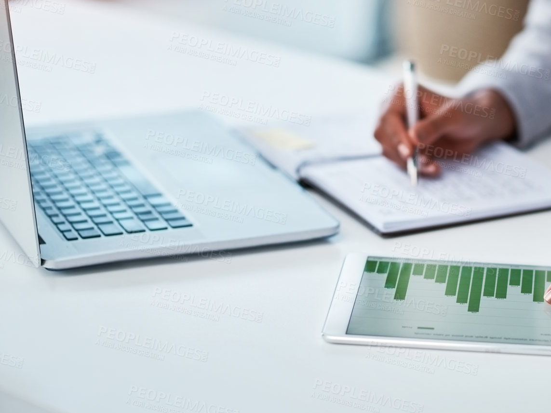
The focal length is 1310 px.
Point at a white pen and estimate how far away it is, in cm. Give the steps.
Position in the image: (411, 111)
Endpoints: (409, 59), (413, 184)
Apparent size = √((413 − 409)² + (184 − 59)²) = 125 px
Physical size ≈ 11.0 cm
Depth = focal length × physical size ÷ apparent size = 1310 × 11.0 ÷ 125 = 115.3 cm
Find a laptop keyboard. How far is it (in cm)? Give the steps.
Position in the image: (95, 189)
Endpoints: (30, 157), (189, 226)
Apparent size = √((189 − 30)² + (226 − 157)²) = 173 px
Physical size ≈ 13.5 cm
Depth = focal length × physical size ÷ apparent size = 1310 × 13.5 ÷ 173 = 102.2 cm
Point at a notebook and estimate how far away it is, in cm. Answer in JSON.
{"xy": [392, 188], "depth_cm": 108.1}
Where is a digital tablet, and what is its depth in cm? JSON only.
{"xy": [490, 309], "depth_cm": 91.5}
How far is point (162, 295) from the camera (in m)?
0.924
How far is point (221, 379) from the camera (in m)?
0.839
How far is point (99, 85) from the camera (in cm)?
130.2
